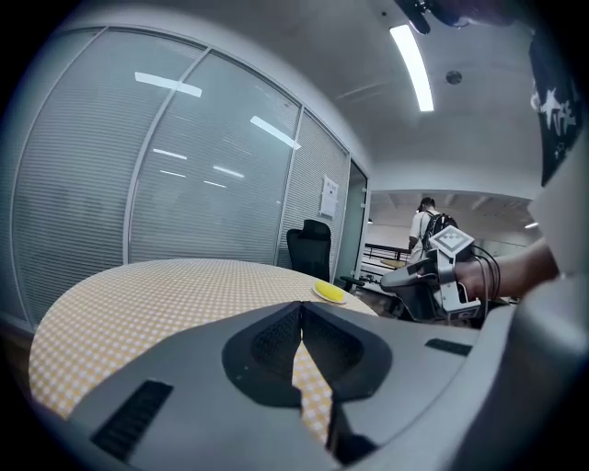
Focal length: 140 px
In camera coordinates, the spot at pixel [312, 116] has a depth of 1.269 metres.
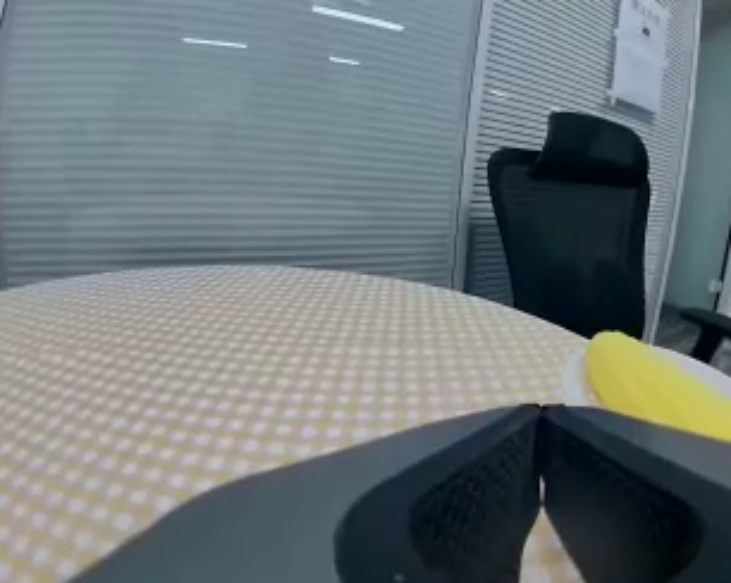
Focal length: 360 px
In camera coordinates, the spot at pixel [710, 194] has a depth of 1.245 metres.
